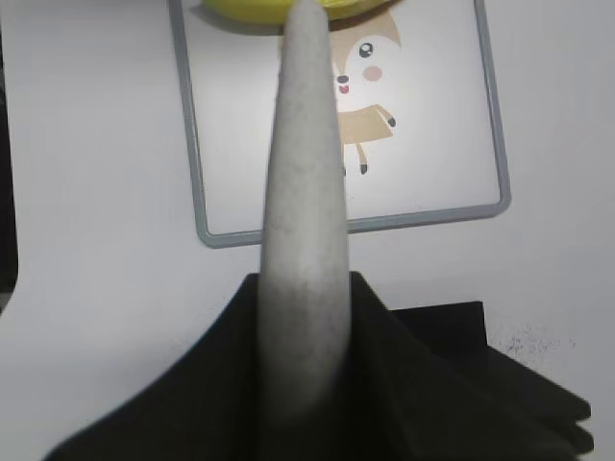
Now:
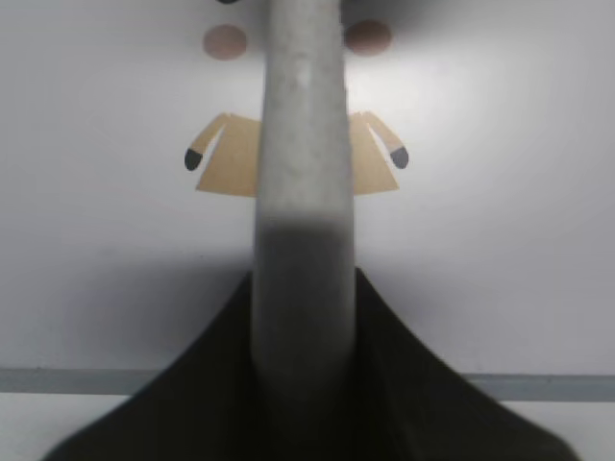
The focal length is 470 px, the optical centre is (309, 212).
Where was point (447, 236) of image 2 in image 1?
[414, 153]
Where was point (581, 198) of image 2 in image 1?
[465, 132]
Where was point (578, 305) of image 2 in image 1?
[468, 175]
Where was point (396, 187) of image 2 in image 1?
[391, 135]
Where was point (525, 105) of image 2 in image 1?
[438, 97]
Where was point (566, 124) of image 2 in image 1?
[455, 103]
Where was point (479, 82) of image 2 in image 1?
[420, 89]
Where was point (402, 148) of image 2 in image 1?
[392, 118]
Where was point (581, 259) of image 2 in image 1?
[468, 157]
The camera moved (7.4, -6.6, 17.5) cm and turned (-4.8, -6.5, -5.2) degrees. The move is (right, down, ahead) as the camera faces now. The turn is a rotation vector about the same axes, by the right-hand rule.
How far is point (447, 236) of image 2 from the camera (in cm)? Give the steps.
Match in image 1: (414, 153)
Lens distortion: small
Corrected for the turn = (414, 153) rotated by (4.8, 6.5, 5.2) degrees = (481, 123)
Shift in y = 123 − 236 = -113 px
Pixels from centre = 123 − 212 = -89 px
Depth = (focal length × move down − pixels from centre × move ahead) ÷ shift = (470 × (-6.6) − (-89) × 17.5) ÷ (-113) = (-3102 − (-1557.5)) ÷ (-113) = -1544.5 ÷ (-113) = 13.7 cm
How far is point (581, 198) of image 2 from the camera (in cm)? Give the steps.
Match in image 1: (465, 132)
Lens distortion: small
Corrected for the turn = (465, 132) rotated by (4.8, 6.5, 5.2) degrees = (539, 104)
Shift in y = 104 − 198 = -94 px
Pixels from centre = 104 − 212 = -108 px
Depth = (focal length × move down − pixels from centre × move ahead) ÷ shift = (470 × (-6.6) − (-108) × 17.5) ÷ (-94) = (-3102 − (-1890)) ÷ (-94) = -1212 ÷ (-94) = 12.9 cm
